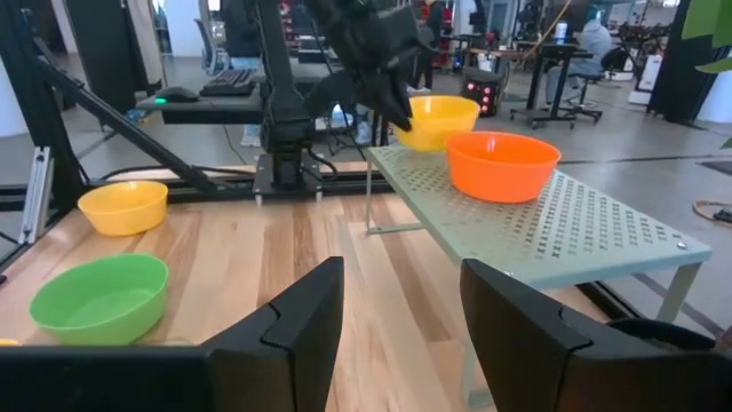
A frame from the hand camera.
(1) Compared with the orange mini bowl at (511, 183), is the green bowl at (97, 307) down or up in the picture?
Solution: down
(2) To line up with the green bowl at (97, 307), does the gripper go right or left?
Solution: left
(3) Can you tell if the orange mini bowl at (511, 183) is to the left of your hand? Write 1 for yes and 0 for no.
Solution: 0
